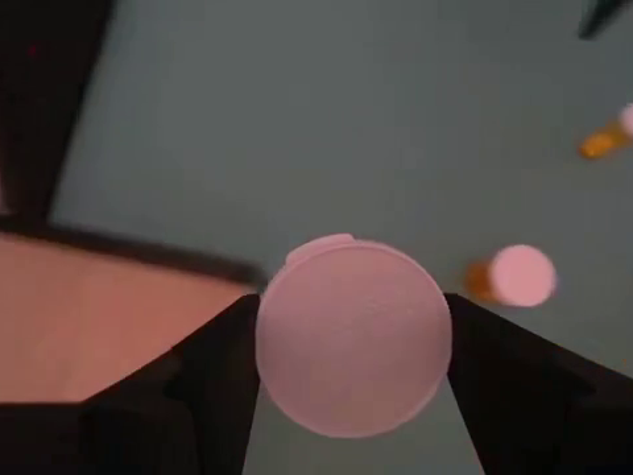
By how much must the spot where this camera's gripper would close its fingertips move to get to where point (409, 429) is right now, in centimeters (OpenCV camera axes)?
(6.6, 13.6, 23.6)

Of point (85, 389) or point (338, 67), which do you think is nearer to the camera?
point (85, 389)

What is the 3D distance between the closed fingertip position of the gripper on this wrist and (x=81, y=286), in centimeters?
16.4

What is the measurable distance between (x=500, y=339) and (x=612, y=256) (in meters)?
0.375

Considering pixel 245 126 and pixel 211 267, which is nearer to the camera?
pixel 211 267

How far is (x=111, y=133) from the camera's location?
37.7cm

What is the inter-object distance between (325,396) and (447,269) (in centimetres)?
29.4

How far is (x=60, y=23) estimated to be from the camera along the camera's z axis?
38.2 cm

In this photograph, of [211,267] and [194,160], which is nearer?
[211,267]

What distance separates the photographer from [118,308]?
0.212 meters

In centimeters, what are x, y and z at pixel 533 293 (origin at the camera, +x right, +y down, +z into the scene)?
(15.5, 4.0, 30.5)

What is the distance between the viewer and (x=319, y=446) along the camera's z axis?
34.0 cm

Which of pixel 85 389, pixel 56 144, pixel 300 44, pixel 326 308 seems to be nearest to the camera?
pixel 326 308

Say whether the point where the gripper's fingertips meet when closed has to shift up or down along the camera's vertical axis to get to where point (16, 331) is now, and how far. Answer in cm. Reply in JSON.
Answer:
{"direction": "down", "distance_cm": 2.7}

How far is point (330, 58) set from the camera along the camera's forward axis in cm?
39.6

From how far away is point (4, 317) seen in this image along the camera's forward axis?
0.685 ft

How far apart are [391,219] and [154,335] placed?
0.228m

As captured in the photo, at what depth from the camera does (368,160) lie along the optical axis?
1.253 ft

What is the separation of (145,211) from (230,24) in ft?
0.629

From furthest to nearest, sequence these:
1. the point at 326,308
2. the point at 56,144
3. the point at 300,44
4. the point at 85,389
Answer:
the point at 300,44, the point at 56,144, the point at 85,389, the point at 326,308

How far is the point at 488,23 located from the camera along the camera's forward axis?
0.407 meters

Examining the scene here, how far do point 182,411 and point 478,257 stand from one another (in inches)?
13.86

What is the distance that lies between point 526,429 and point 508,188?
13.80 inches

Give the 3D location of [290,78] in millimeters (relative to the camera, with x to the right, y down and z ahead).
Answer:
(-24, -146, 392)

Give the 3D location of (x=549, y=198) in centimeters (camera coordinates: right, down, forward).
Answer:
(20.9, -3.5, 38.3)

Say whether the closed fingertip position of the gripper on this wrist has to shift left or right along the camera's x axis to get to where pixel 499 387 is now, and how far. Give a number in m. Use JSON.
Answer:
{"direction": "right", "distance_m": 0.024}

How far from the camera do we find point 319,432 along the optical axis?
0.096 meters
